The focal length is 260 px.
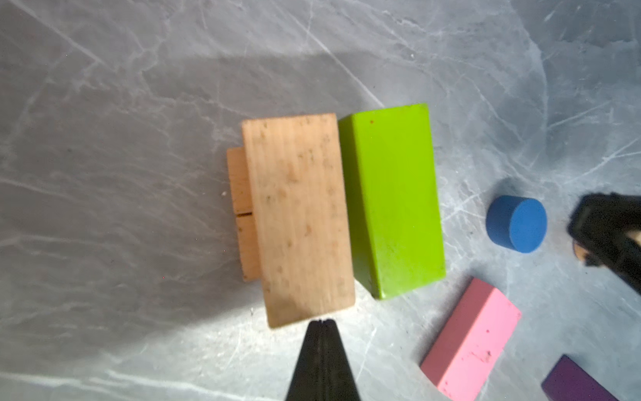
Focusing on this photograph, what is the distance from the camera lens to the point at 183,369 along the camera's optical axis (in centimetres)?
11.8

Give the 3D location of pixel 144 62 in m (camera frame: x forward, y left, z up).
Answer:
(0.101, 0.070, 0.051)

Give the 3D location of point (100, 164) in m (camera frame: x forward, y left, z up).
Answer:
(0.101, 0.086, 0.013)

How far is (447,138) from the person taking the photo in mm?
145

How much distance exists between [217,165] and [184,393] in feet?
0.313

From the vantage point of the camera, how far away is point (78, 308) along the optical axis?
0.343 feet

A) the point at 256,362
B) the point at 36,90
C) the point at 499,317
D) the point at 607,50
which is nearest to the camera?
the point at 36,90

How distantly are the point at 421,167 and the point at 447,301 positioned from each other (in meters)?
0.102

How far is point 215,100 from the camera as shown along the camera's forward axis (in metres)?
0.110

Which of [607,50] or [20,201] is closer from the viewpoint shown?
[20,201]

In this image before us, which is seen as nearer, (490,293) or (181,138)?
(181,138)

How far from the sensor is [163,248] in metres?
0.111

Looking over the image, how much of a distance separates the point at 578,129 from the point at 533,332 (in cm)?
13.4

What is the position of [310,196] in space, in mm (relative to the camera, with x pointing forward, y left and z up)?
(81, 3, 1)

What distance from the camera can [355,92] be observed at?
0.127m

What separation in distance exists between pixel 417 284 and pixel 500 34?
5.88 inches

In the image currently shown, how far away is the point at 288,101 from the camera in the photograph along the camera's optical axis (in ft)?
0.388

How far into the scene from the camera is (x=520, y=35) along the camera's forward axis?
152mm

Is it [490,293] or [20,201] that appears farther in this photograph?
[490,293]

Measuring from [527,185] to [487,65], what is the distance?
7.6cm

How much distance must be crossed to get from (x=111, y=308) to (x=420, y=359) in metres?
0.157

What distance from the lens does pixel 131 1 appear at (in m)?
0.098

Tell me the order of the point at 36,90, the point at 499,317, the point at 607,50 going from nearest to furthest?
1. the point at 36,90
2. the point at 499,317
3. the point at 607,50
